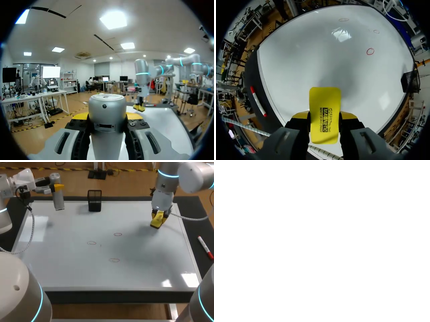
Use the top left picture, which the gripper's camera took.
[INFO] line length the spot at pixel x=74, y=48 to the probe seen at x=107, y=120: 3.79 m.
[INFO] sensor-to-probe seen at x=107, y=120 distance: 0.07 m.
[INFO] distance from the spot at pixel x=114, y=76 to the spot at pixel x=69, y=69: 3.41 m.
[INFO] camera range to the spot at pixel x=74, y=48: 2.97 m.
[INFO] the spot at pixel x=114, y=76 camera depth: 5.52 m.
